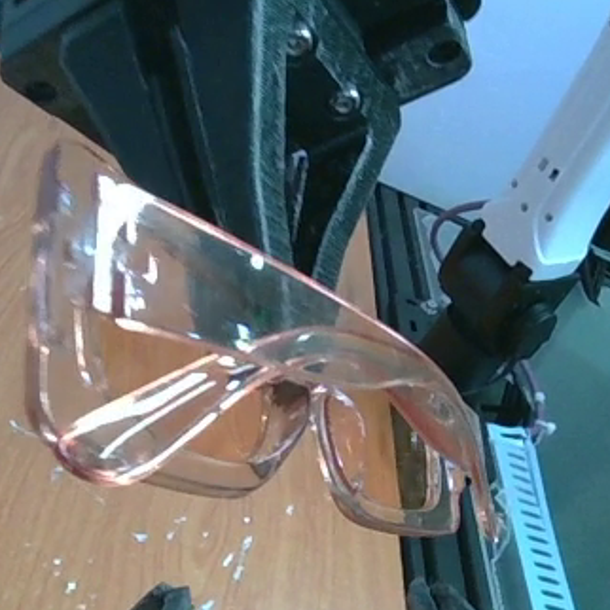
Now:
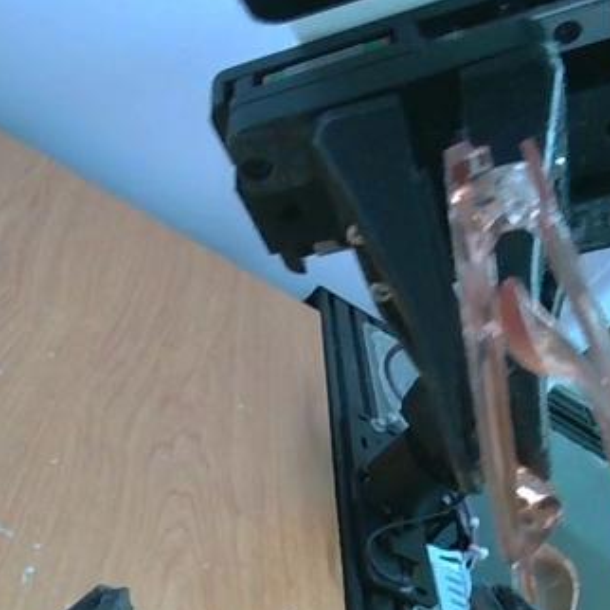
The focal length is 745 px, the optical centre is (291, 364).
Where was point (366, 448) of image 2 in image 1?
[415, 330]
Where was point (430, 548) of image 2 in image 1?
[491, 426]
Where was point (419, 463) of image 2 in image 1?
[466, 337]
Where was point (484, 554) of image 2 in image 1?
[551, 428]
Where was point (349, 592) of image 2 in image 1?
[399, 473]
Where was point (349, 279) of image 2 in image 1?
[394, 164]
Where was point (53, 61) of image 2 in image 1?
out of view
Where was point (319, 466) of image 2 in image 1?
hidden
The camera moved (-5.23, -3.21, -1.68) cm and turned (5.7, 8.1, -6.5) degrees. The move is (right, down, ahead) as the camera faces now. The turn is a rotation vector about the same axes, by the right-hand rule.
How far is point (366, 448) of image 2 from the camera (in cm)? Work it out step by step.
Same point in image 1: (415, 330)
Lens distortion: small
Corrected for the turn = (415, 330) rotated by (-5.7, -8.1, 6.5) degrees = (308, 412)
Parallax in x = 308 - 366 = -58 px
Pixels from centre = 308 - 291 = 17 px
Depth = (focal length · move right - pixels from centre · move ahead) / parallax = (745 · (-5.23) - 17 · (-1.68)) / (-58) = (-3896.35 - (-28.56)) / (-58) = -3867.79 / (-58) = 66.7 cm
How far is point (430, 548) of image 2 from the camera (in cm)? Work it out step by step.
Same point in image 1: (491, 426)
Lens distortion: small
Corrected for the turn = (491, 426) rotated by (-5.7, -8.1, 6.5) degrees = (371, 515)
Parallax in x = 371 - 430 = -59 px
Pixels from centre = 371 - 291 = 80 px
Depth = (focal length · move right - pixels from centre · move ahead) / parallax = (745 · (-5.23) - 80 · (-1.68)) / (-59) = (-3896.35 - (-134.4)) / (-59) = -3761.95 / (-59) = 63.8 cm
